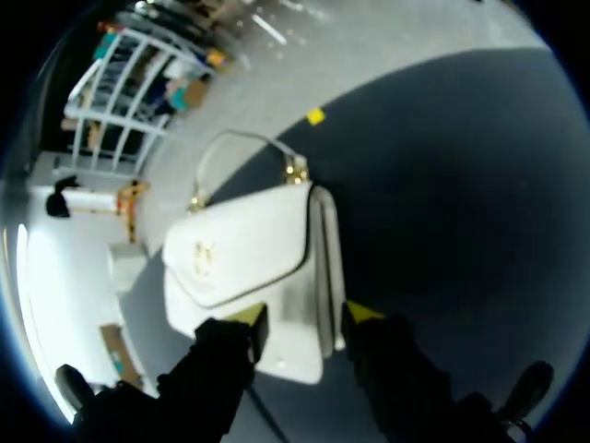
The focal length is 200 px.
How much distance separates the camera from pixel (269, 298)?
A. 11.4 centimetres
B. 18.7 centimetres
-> A
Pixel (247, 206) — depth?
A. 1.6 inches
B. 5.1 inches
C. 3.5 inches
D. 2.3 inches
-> B
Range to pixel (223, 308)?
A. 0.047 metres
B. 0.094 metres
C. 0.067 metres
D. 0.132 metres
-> D
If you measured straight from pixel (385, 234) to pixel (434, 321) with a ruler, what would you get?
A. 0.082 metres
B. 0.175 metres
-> A
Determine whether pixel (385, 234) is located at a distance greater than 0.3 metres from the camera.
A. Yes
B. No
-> B
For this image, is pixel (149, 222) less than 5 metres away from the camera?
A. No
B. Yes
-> B
